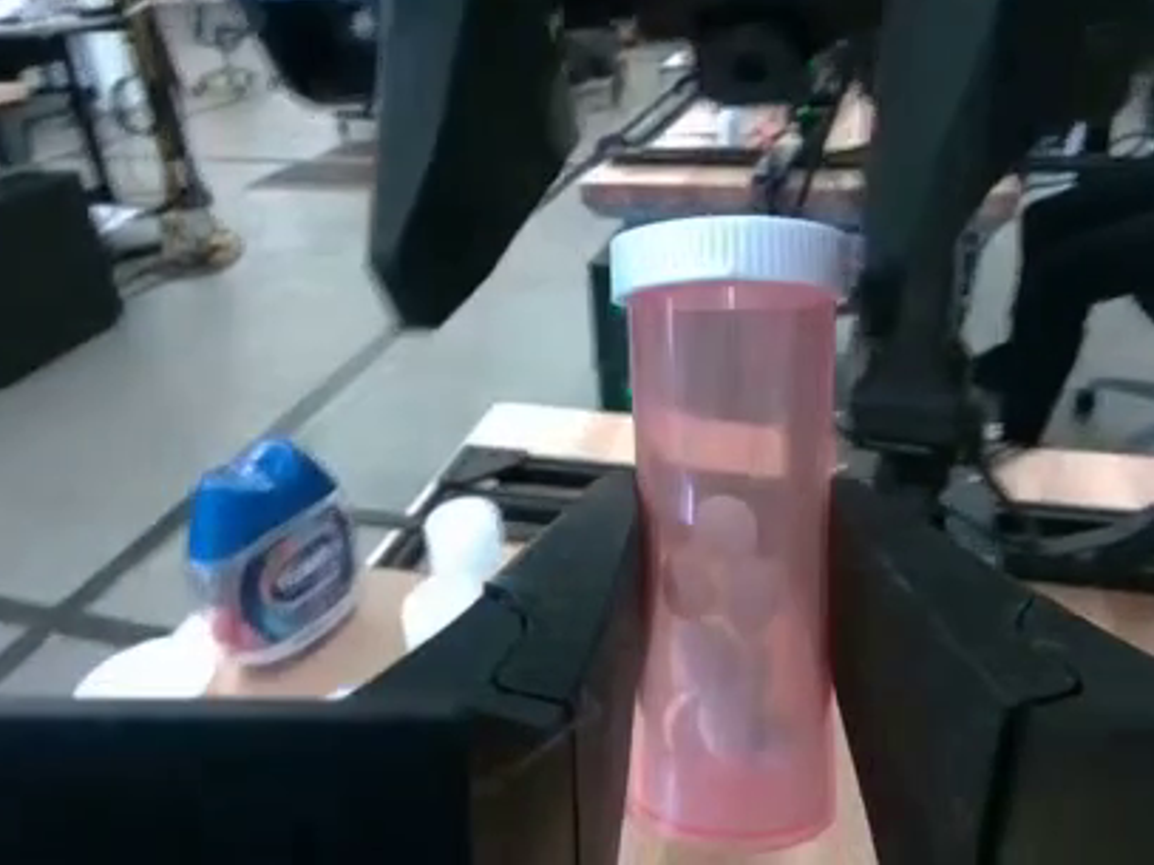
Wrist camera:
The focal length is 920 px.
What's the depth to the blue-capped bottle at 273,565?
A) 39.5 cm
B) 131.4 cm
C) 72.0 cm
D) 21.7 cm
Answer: A
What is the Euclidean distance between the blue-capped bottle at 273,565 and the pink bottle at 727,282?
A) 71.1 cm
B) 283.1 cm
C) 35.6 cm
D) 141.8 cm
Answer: C
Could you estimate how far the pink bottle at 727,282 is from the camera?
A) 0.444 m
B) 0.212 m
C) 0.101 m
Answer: C
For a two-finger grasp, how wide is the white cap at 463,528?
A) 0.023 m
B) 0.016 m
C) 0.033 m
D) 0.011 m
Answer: C
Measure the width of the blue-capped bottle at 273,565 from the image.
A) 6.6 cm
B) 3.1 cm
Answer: A
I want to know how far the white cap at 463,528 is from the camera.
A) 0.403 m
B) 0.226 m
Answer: A
